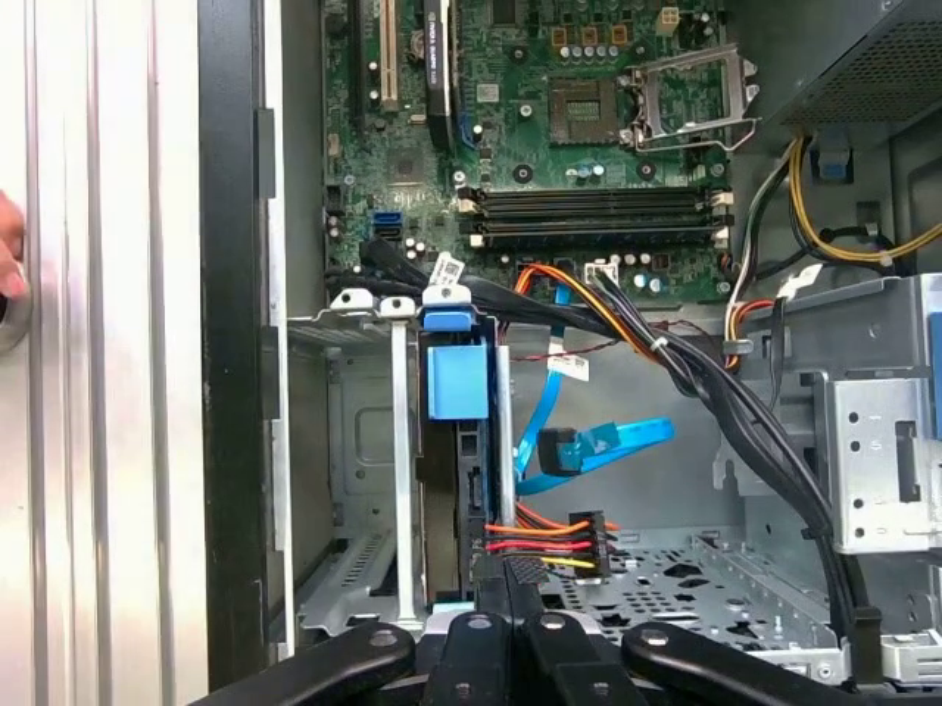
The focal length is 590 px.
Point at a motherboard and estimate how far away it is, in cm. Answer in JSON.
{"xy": [589, 133], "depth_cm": 35.3}
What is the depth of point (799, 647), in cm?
22.4
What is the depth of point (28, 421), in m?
0.368
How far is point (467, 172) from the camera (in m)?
0.354
